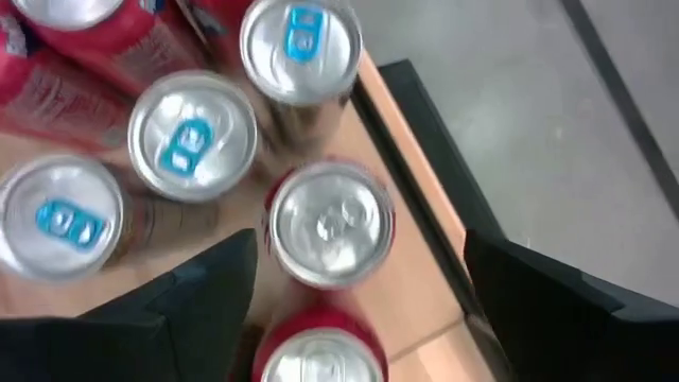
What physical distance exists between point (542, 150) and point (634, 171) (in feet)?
1.21

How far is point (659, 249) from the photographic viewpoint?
1.25 meters

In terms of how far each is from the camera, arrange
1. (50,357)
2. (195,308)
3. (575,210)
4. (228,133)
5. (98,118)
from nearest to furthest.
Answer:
(50,357)
(195,308)
(228,133)
(98,118)
(575,210)

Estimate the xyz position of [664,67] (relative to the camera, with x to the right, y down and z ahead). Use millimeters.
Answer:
(1259, -461, 1313)

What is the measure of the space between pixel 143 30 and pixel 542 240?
135.8 cm

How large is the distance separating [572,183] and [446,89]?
0.58 meters

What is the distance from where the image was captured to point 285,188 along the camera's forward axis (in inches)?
5.99

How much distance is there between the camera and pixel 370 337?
0.17 metres

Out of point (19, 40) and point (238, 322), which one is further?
point (19, 40)

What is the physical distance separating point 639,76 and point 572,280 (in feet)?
5.63

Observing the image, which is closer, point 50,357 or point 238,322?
point 50,357

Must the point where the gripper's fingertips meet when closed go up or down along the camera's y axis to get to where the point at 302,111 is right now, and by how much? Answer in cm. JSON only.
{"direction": "up", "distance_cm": 5.2}

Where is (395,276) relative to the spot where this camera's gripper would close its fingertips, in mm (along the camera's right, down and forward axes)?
(36, 54, 170)

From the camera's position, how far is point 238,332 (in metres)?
0.09

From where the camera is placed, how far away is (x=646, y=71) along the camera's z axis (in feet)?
4.29

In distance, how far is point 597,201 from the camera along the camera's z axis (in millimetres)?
1249

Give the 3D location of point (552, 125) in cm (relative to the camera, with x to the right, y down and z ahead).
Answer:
(79.4, -22.8, 126.3)

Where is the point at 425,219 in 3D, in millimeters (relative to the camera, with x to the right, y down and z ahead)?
(76, 27, 295)

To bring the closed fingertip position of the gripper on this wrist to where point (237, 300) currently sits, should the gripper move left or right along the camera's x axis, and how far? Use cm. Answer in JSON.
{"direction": "left", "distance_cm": 3.6}

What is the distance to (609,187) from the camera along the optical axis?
1.26m

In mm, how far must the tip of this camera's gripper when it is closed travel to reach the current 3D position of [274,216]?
58

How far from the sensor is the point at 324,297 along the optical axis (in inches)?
7.75

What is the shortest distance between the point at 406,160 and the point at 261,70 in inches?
7.52

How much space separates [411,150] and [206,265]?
0.27 m

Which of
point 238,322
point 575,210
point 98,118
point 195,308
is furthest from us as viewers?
point 575,210

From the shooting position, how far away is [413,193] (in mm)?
297

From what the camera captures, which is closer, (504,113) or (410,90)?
(410,90)
